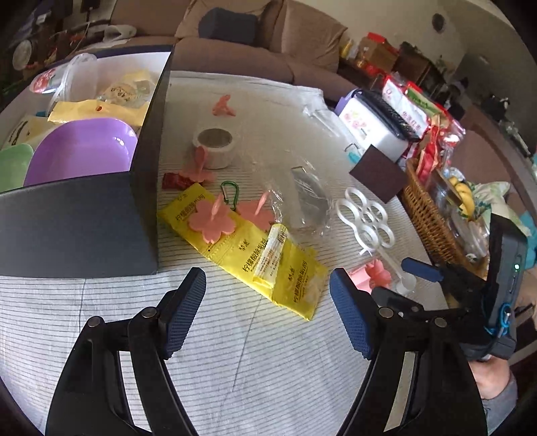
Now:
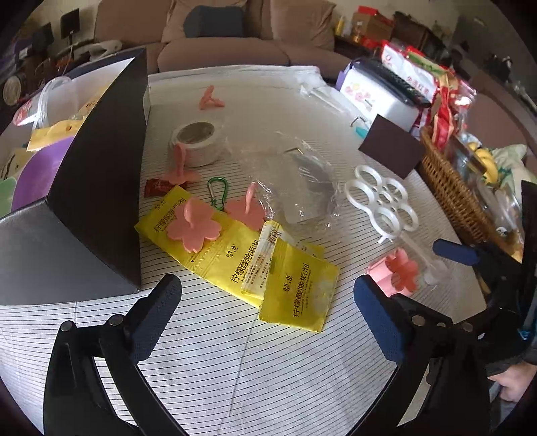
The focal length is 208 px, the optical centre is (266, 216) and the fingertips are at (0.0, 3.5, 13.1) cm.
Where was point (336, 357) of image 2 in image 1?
[322, 342]
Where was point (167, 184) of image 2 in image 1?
[187, 180]
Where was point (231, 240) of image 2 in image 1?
[243, 236]
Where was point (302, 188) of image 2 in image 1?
[304, 200]
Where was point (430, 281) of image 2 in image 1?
[401, 291]
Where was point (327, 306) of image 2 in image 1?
[317, 299]
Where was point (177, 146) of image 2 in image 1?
[200, 148]
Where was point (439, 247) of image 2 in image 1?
[406, 264]
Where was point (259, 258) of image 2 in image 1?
[270, 252]
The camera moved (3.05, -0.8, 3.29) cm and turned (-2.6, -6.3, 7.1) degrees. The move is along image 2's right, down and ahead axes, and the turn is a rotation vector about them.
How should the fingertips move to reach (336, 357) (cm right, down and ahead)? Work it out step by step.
Same point in image 1: (322, 342)
Lens distortion: too large to triangulate
Depth by eye ≈ 13.3 cm
Right of the camera ≈ 5.7 cm
Down from the camera ≈ 11.4 cm
Offset = (right, down, depth) − fingertips = (5.7, 11.4, 13.3) − (0.0, 3.5, 13.1) = (5.7, 7.9, 0.2) cm
If I closed now, would that point be between the fingertips? no
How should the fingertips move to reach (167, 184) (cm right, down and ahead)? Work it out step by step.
Same point in image 1: (187, 180)
Lens distortion: too large to triangulate
Depth by eye ≈ 19.7 cm
Right of the camera ≈ -10.2 cm
Down from the camera ≈ -3.3 cm
Offset = (right, down, depth) − fingertips = (-10.2, -3.3, 19.7) − (0.0, 3.5, 13.1) = (-10.2, -6.8, 6.6) cm
If I closed now, would that point be between the fingertips? no
